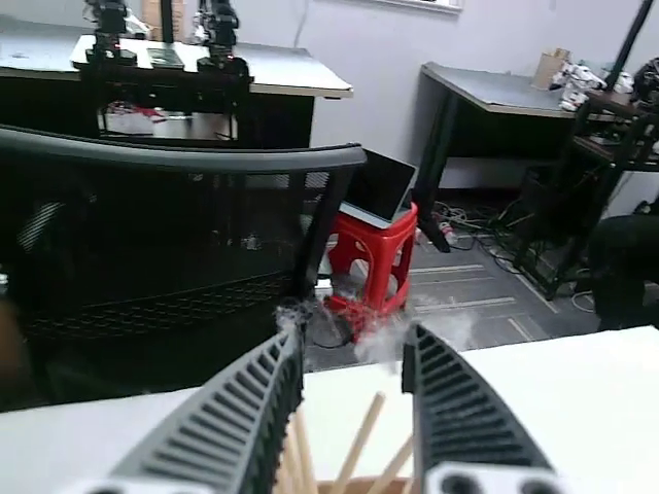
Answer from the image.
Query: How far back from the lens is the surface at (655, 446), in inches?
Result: The surface at (655, 446) sits about 17.9 inches away.
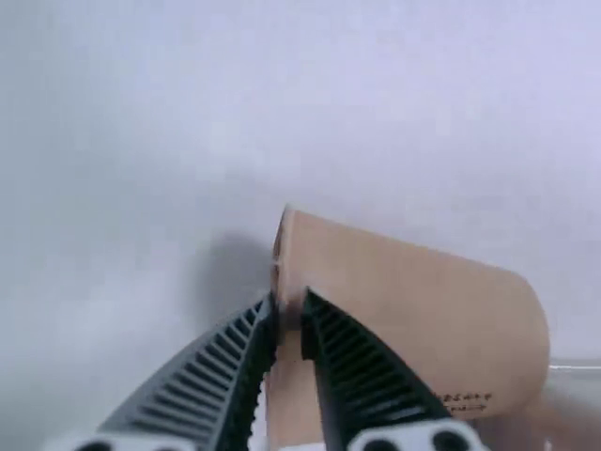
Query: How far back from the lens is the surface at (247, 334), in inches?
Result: The surface at (247, 334) sits about 4.4 inches away.
